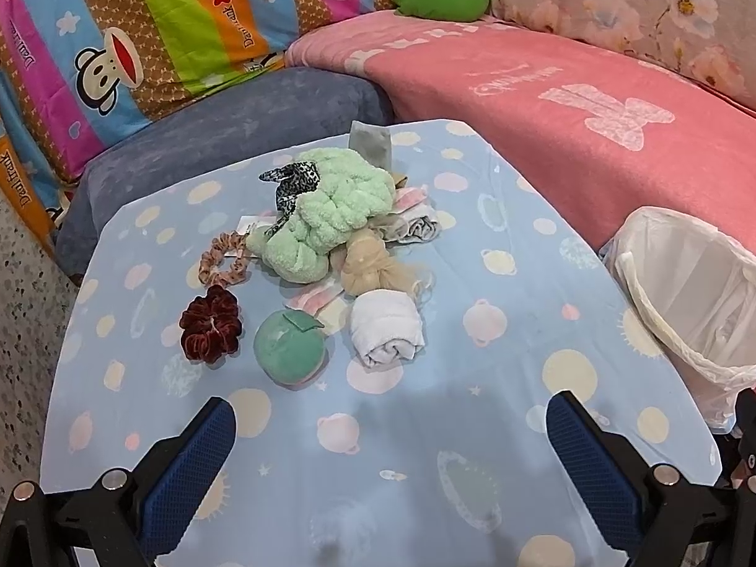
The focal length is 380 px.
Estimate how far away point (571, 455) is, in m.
0.091
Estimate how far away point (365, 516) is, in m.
0.246
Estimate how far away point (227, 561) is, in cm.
22.0
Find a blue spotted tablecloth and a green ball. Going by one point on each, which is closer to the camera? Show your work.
Blue spotted tablecloth: pixel (387, 502), depth ~ 25.2 cm
Green ball: pixel (288, 347), depth ~ 31.4 cm
Comparison: 25.2 < 31.4
Closer to the camera: blue spotted tablecloth
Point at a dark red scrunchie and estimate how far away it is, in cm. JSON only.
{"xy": [210, 326], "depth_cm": 35.3}
